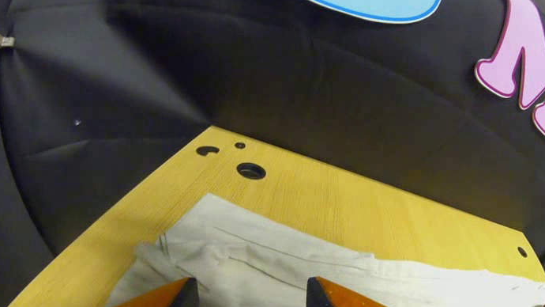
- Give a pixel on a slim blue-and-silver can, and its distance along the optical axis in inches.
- I can't answer that: there isn't a slim blue-and-silver can in the photo.
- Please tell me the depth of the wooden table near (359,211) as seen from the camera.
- 17.2 inches
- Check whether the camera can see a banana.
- no
